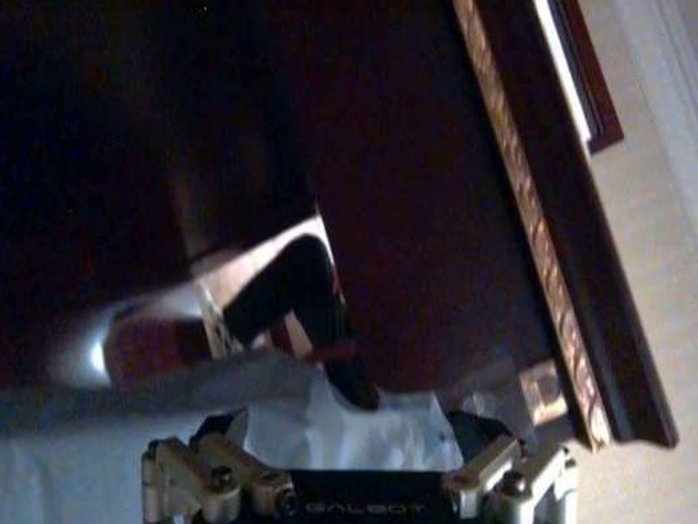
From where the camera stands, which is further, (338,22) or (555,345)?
(338,22)

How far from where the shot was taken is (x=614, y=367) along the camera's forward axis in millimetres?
270

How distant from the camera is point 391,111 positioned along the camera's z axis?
1.163ft

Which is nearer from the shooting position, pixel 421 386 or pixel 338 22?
pixel 421 386

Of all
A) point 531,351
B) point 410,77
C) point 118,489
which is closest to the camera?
point 118,489

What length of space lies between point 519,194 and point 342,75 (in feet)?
0.521

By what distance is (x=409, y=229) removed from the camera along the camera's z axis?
34.7 centimetres

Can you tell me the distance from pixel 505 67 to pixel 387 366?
16.6cm

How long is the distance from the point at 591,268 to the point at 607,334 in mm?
32

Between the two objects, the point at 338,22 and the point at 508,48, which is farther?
the point at 338,22

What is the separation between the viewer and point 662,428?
262mm

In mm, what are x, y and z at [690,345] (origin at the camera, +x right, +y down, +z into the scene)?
(1864, 342, 2444)

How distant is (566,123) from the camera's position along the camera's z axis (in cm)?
27.3

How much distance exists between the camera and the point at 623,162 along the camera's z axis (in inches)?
102.05

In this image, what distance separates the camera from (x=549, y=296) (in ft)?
0.935

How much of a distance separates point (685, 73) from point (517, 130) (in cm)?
289.4

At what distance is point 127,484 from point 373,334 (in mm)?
178

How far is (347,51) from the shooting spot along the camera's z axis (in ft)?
1.173

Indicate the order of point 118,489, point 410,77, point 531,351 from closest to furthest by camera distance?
point 118,489 → point 531,351 → point 410,77

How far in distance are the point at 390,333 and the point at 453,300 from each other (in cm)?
5.0

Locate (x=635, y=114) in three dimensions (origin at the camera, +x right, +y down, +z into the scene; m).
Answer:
(1.650, -0.637, 2.593)

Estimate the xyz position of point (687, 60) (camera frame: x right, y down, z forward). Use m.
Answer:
(1.844, -0.821, 2.470)

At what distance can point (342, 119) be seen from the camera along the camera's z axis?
14.16 inches
